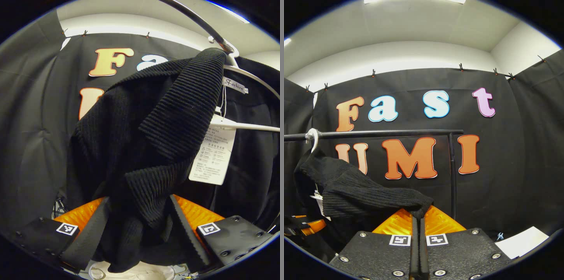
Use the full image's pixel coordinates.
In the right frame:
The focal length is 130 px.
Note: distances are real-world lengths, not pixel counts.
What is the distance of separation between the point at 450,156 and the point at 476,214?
879 millimetres

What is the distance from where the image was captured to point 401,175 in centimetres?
86.8

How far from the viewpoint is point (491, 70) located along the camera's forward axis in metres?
1.03

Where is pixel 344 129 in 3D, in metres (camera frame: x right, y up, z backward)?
(-0.692, 0.108, -0.920)

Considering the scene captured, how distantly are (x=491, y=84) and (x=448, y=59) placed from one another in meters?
0.55

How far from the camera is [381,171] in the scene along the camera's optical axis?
87.4 cm

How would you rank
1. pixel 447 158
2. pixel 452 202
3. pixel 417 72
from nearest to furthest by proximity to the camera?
1. pixel 452 202
2. pixel 447 158
3. pixel 417 72

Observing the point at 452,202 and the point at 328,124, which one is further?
the point at 328,124

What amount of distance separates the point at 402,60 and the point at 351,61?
0.72 metres

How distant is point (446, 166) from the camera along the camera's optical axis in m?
0.88

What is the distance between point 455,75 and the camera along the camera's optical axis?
38.68 inches

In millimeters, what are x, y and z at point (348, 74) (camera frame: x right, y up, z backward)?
(-848, 876, -1038)

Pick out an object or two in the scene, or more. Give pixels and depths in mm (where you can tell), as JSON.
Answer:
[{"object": "sweater", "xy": [352, 191]}, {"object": "rail", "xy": [383, 134], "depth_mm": 316}, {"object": "white sheet", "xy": [522, 240]}]

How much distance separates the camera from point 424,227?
82 millimetres

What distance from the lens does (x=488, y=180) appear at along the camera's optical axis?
0.87m

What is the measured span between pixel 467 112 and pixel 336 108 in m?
1.22

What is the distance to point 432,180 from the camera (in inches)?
34.07
